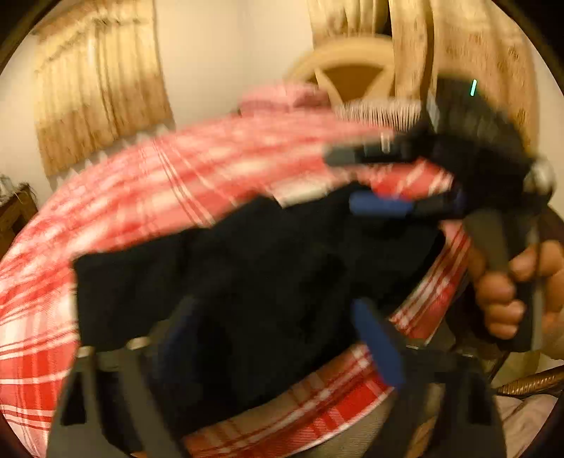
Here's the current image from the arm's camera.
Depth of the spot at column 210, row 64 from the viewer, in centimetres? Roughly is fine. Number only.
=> 162
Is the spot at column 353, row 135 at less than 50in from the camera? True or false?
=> true
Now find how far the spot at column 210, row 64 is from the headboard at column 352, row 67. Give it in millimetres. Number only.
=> 1527
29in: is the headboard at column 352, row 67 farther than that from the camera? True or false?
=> true
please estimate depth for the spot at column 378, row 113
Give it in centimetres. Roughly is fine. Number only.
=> 74
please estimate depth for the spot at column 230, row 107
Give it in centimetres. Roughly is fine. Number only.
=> 202
